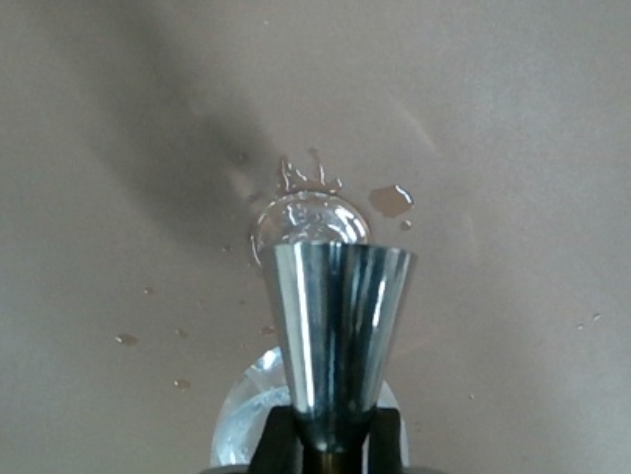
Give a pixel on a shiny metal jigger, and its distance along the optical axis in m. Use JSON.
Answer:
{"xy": [335, 326], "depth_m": 0.146}

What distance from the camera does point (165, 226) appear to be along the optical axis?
0.349 m

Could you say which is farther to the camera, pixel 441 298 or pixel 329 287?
pixel 441 298

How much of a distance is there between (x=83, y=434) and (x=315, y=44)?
32.9cm

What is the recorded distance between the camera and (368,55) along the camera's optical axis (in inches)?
11.52

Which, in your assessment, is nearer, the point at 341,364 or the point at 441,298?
the point at 341,364

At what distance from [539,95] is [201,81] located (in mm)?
171

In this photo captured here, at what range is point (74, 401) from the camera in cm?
43.0

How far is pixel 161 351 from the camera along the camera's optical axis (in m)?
0.404

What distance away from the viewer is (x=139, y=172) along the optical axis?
329 millimetres

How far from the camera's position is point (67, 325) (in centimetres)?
39.0

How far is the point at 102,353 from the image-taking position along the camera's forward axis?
40.4 cm

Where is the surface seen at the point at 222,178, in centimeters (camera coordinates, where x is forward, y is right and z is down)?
(33.1, -5.0, -3.1)

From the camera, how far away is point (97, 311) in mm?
383

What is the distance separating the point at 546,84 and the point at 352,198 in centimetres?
11.9

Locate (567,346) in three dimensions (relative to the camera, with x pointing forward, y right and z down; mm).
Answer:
(408, 177, 77)

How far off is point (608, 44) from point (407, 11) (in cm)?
10.3

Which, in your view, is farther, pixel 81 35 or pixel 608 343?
pixel 608 343
